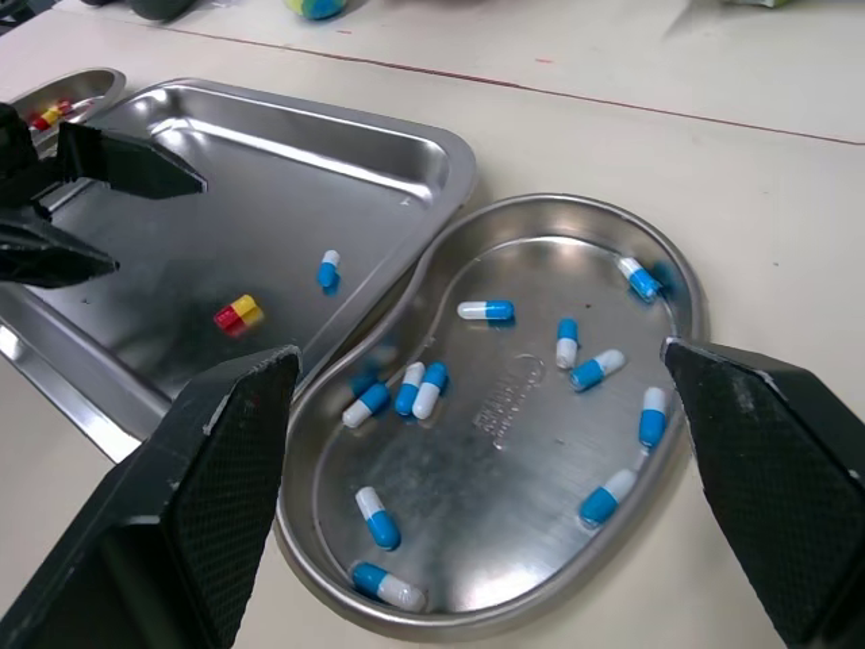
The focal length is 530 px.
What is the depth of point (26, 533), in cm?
20.0
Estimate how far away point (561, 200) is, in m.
0.22
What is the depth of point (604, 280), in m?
0.21
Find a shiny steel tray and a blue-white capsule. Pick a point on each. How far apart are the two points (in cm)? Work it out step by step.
Shiny steel tray: at (481, 483), depth ≈ 17.5 cm
Blue-white capsule: at (604, 364), depth ≈ 18.6 cm
Difference in the image plane ≈ 5.9 cm
Depth difference = 18.6 − 17.5 = 1.1 cm
Total distance = √(difference in the image plane² + depth difference²) = √(5.9² + 1.1²) = 6.0 cm
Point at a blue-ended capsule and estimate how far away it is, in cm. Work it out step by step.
Location: (496, 310)
Opposite edges: (457, 310), (514, 310)
Size in pixels = 514 − 457 = 57 px
Physical size ≈ 2.3 cm
Distance = focal length × physical size / size in pixels = 530 × 2.3 / 57 = 21.4 cm
